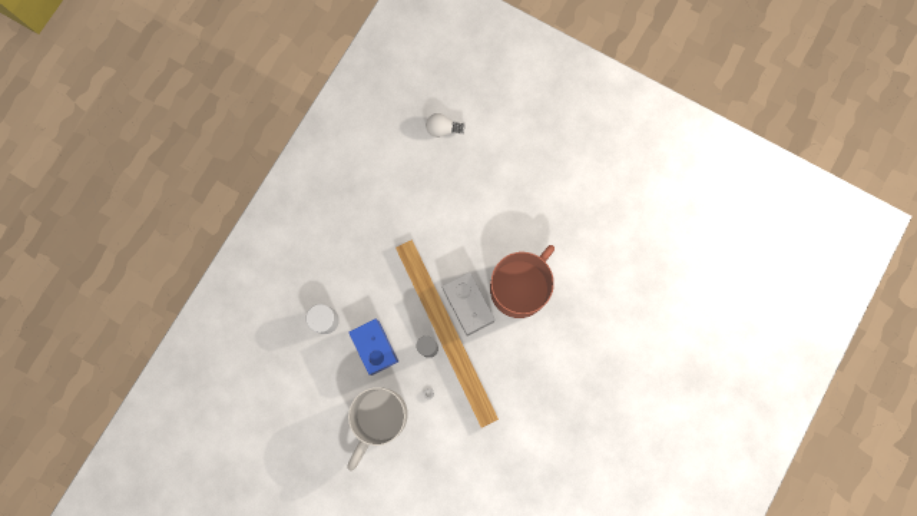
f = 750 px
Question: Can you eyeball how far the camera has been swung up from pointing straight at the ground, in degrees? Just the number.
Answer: 10

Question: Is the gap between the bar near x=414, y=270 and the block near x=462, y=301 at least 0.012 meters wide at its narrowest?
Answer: Nope

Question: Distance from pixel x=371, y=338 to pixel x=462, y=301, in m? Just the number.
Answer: 0.126

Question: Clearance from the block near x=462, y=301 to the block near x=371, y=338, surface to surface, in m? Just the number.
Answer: 0.095

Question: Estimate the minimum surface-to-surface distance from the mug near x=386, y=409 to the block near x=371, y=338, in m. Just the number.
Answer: 0.018

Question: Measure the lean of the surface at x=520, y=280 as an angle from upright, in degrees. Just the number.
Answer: 90

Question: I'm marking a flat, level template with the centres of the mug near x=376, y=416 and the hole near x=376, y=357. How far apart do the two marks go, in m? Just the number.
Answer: 0.073

